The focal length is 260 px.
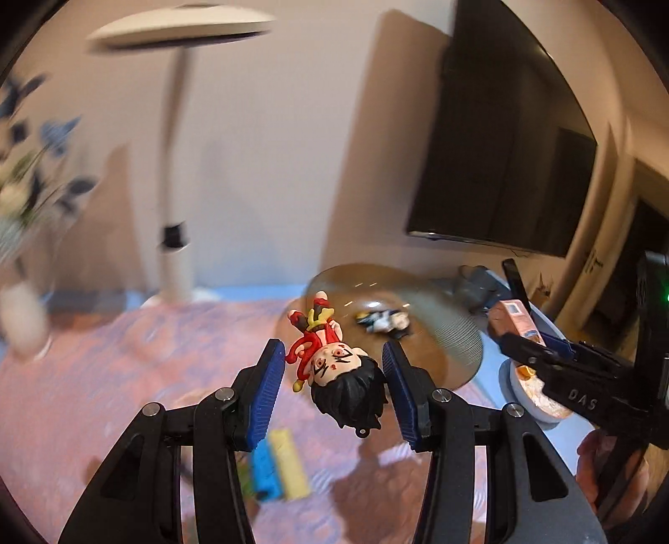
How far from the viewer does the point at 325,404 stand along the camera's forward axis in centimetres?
10.1

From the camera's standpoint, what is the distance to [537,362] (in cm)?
12.4

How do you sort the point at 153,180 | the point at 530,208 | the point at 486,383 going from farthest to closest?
1. the point at 530,208
2. the point at 486,383
3. the point at 153,180

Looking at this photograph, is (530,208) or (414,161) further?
(530,208)

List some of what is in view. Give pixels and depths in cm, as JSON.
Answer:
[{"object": "red-robed figurine", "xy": [335, 368], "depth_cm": 10.3}, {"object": "pink patterned cloth", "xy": [126, 377], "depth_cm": 22.5}]

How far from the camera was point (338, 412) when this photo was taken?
0.10m

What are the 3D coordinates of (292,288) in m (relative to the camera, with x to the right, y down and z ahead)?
(-0.073, 0.016, 0.482)

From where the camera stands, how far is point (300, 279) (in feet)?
1.60

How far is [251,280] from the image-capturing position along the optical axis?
451mm

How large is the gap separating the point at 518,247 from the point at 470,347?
0.38 metres

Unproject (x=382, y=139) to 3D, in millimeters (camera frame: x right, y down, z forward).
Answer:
(86, -236, 384)

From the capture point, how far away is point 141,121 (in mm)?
237

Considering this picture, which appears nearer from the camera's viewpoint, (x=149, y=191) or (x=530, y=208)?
(x=149, y=191)

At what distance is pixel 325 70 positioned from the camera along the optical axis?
28.9 centimetres

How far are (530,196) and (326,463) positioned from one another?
2.128ft

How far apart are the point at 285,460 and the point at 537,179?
70.4cm

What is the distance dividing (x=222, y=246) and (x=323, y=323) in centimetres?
33.4

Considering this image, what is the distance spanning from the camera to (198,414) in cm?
6.2
